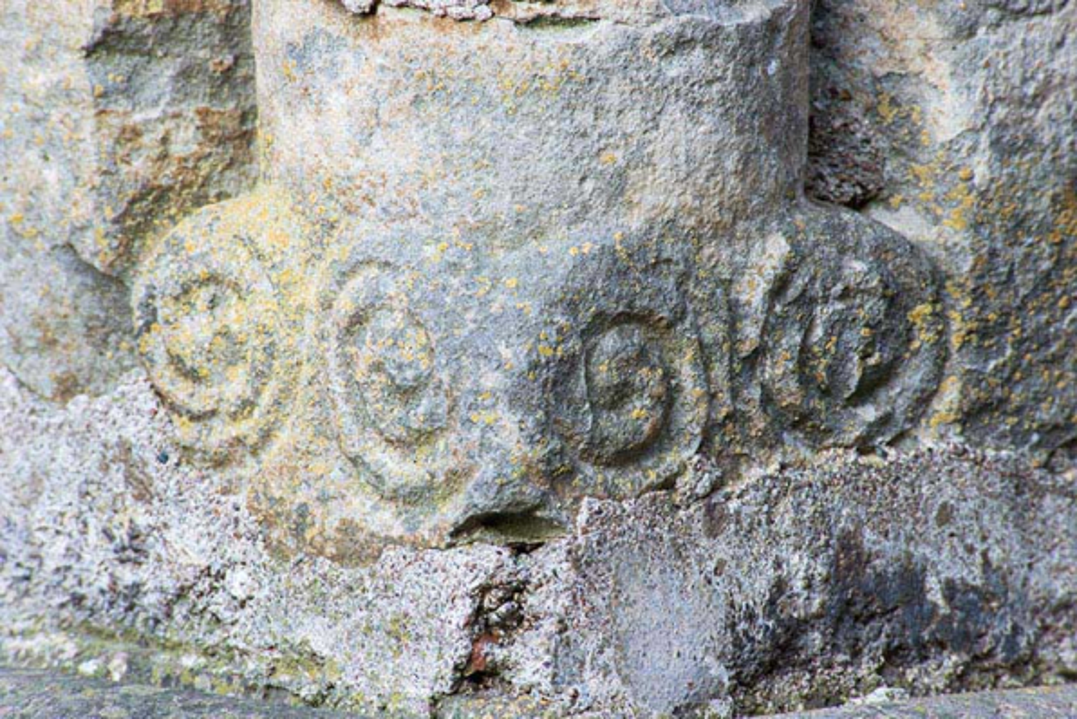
Input: Estimate the distance from the camera to the circular carved ornament located at column 210, row 336. Give it in centimeters. Number only.
Output: 69.7
Input: who is bigger, the row of carved circles located at column 595, row 387 or the circular carved ornament located at column 210, row 336?
Output: row of carved circles
Input: How far is the row of carved circles located at column 595, row 387 from me, looking through this camera? Give it in centimeters. Number only.
Output: 65.5
